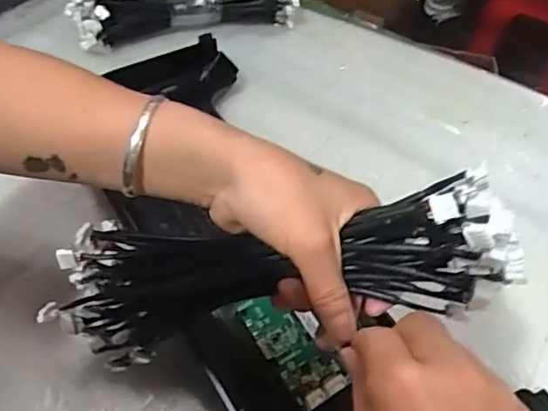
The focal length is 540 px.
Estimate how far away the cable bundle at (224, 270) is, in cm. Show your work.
Edges: (36, 317), (517, 237)
Actual size ≈ 27.8 cm
Size in pixels = √((517 - 36)² + (317 - 237)²) = 488 px
Depth = focal length × actual size / size in pixels = 540 × 27.8 / 488 = 30.8 cm
